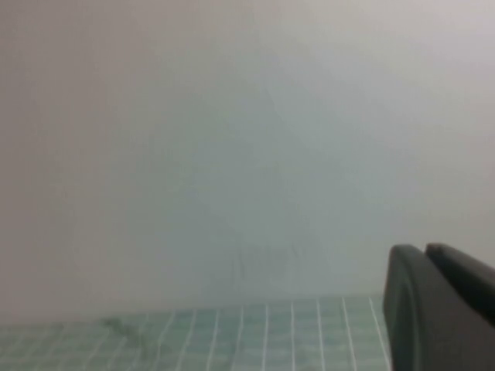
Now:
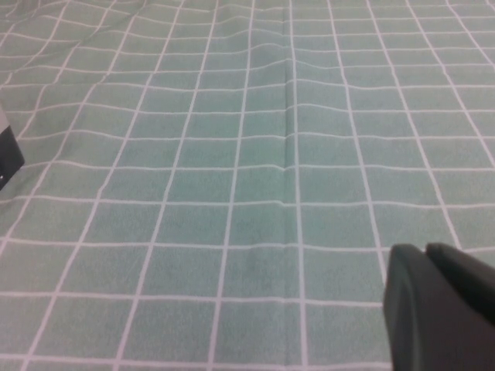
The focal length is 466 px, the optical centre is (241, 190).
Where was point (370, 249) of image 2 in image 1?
out of view
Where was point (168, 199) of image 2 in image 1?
out of view
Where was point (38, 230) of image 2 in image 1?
out of view
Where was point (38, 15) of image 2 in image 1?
out of view
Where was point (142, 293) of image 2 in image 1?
out of view
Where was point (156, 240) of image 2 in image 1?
out of view
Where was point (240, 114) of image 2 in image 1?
out of view
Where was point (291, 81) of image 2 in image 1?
out of view
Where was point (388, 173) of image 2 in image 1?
out of view
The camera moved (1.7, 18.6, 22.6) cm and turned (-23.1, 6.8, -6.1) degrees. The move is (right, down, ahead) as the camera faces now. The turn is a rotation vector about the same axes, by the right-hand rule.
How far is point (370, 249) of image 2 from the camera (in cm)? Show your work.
In image 1: out of view, so can't triangulate
Depth by eye: about 28.7 cm
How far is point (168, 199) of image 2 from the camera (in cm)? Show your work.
In image 1: out of view, so can't triangulate
Depth by eye: about 33.1 cm
